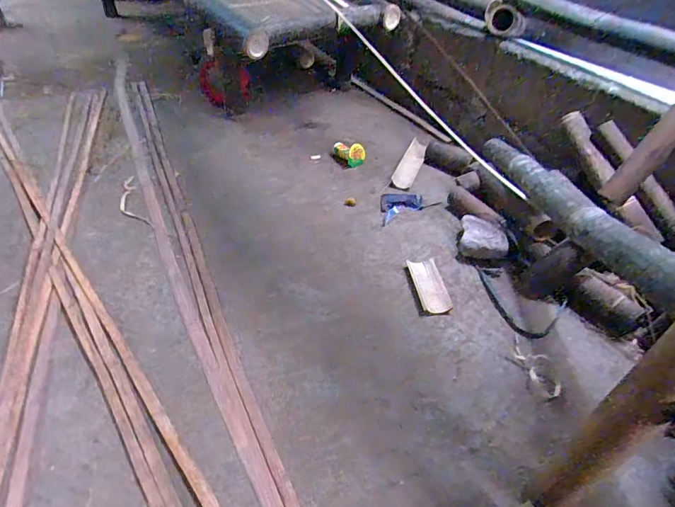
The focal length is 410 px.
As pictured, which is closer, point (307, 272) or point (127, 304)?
point (127, 304)

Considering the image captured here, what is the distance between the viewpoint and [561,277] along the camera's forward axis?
3.135 feet

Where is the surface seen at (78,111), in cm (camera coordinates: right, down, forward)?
(-95.8, -52.5, 153.2)

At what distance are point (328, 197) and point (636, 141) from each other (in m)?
0.82

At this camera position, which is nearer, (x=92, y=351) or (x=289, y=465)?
(x=289, y=465)

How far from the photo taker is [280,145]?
1509mm

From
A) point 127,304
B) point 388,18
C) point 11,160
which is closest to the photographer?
point 127,304

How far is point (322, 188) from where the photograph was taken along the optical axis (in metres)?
1.39

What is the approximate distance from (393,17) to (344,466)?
1.45 metres

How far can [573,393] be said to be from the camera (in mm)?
785

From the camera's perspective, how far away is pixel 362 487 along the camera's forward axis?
65.7cm

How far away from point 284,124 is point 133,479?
4.068ft

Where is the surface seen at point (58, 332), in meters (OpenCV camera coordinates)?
(-0.556, 0.157, 0.823)

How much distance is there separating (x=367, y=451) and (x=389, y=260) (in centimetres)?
49.7

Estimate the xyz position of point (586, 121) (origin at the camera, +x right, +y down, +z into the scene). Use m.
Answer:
(0.655, -0.347, 1.086)

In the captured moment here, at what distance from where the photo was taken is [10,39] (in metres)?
2.08

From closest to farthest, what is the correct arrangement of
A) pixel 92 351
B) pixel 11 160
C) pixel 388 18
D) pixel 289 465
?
pixel 289 465 < pixel 92 351 < pixel 11 160 < pixel 388 18

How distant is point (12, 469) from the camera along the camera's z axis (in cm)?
63.8

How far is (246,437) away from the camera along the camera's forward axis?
0.69m

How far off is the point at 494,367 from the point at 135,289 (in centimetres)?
78.8

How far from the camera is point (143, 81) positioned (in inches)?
65.60

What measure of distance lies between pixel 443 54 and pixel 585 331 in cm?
108.8

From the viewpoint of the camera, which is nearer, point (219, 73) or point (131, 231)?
point (131, 231)
